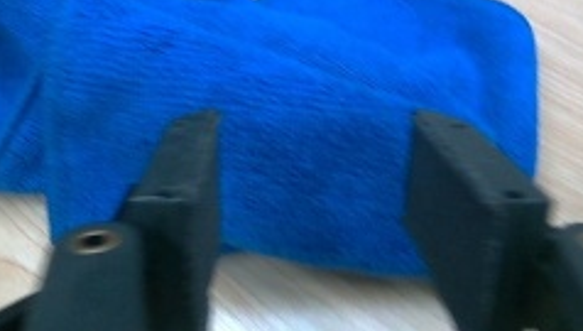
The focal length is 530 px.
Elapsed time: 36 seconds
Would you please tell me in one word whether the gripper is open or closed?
Open

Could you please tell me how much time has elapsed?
The elapsed time is 36 seconds.

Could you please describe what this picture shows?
A blue cloth lies on a light wood-grain surface, with the two dark fingers of a gripper in front of it.

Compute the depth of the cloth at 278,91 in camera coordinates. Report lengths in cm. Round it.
14

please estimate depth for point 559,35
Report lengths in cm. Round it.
22

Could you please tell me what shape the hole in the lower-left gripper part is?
Round

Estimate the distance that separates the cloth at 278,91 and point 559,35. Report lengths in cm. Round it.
15

